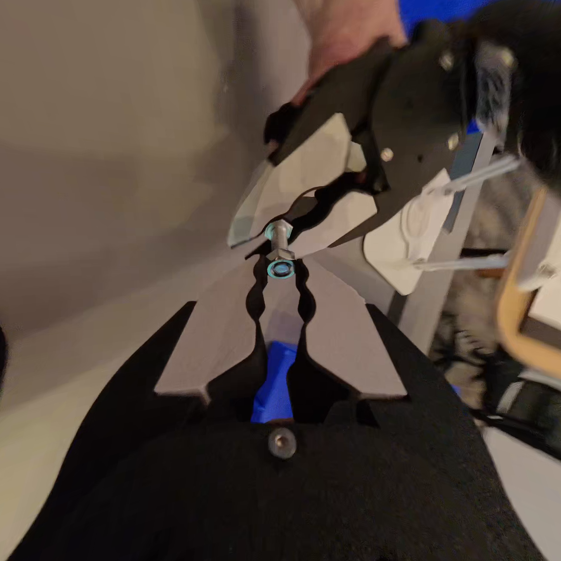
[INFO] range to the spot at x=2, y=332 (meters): 0.158
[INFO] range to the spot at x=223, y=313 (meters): 0.087
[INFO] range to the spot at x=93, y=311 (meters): 0.185
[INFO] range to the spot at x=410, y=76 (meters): 0.109
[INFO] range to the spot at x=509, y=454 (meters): 3.056
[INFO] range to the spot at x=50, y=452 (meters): 0.184
